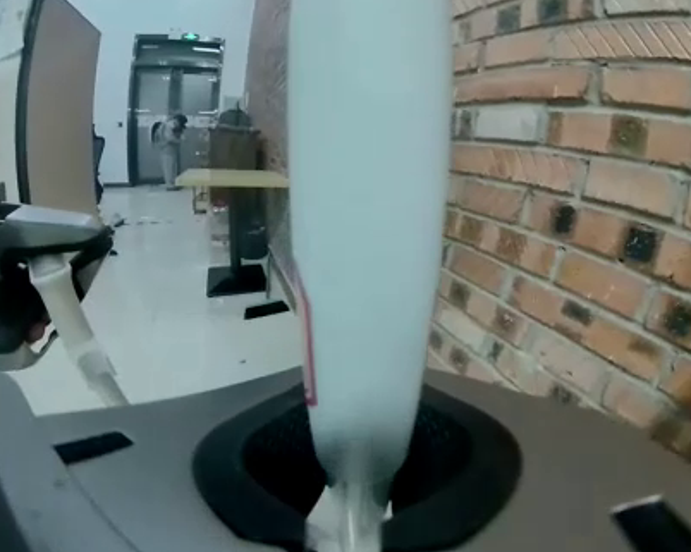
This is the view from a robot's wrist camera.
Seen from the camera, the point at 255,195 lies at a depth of two hundred twenty-one centimetres.
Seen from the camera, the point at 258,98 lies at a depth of two hundred forty-one centimetres.
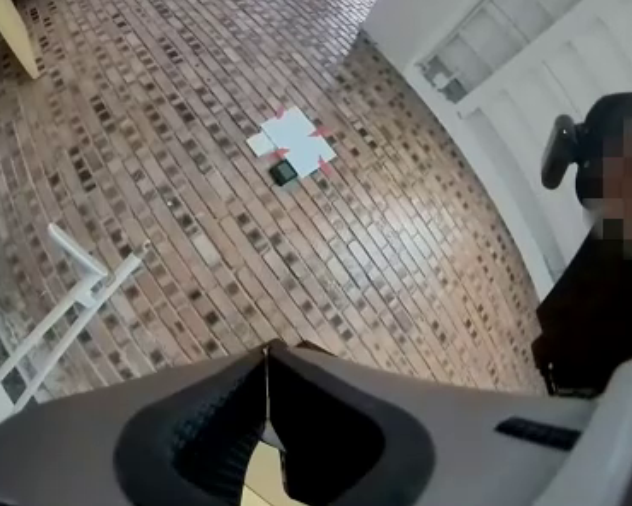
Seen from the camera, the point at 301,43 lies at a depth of one hundred twelve centimetres.
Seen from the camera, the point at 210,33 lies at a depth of ninety-five centimetres.
